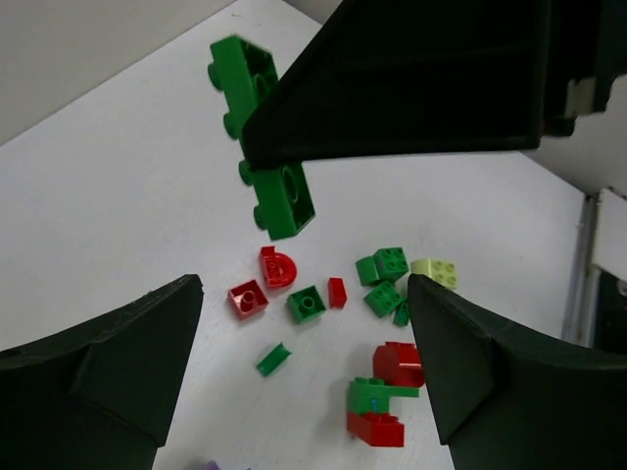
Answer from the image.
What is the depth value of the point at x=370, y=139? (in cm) 10.9 centimeters
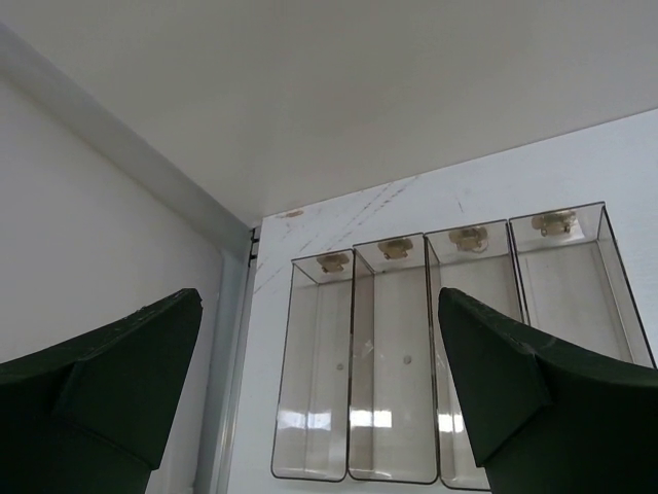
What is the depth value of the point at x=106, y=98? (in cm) 42.9 centimeters
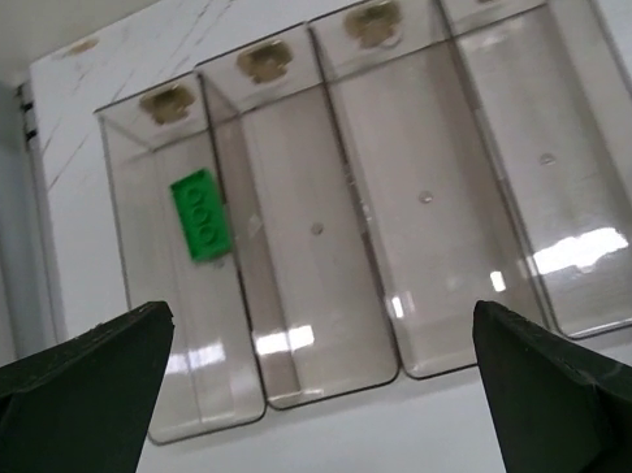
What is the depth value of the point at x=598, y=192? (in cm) 31.1 centimeters
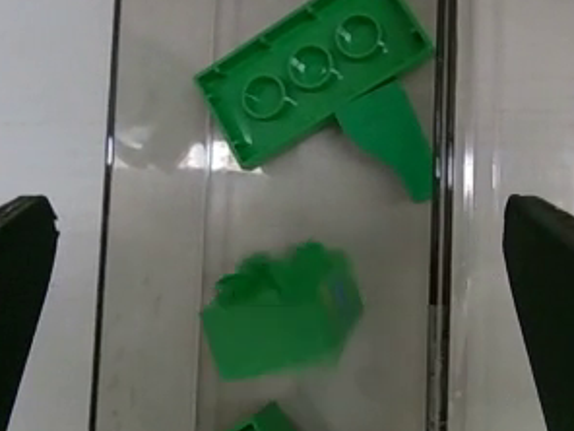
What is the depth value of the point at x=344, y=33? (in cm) 21.0 centimeters
